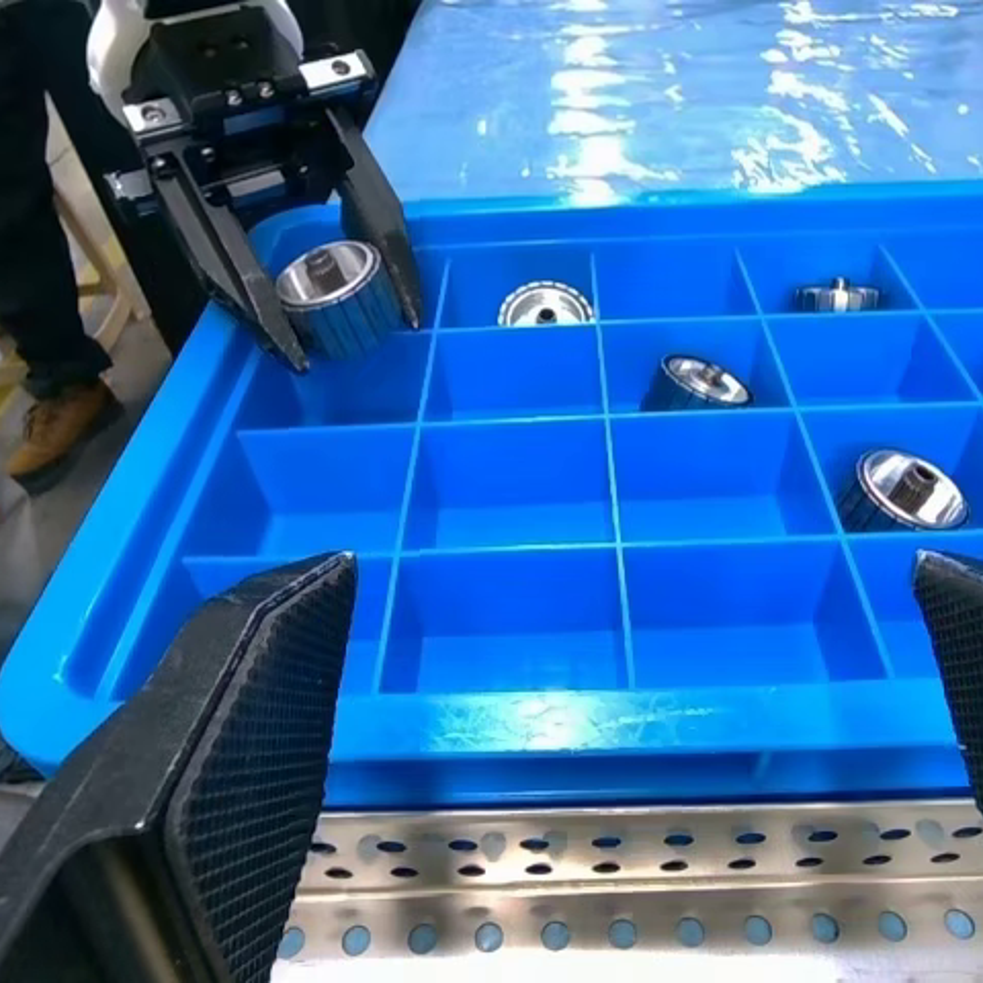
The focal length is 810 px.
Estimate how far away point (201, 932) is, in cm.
6.0
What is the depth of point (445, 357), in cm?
27.1
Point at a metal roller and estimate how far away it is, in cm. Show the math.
Position in the image: (338, 297)
Endpoints: (315, 248), (366, 350)
Size in pixels = √((366 - 315)² + (350 - 248)²) = 114 px
Actual size ≈ 3.4 cm
Distance from the camera = focal length · actual size / size in pixels = 810 · 3.4 / 114 = 24.2 cm
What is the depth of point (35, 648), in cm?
16.6
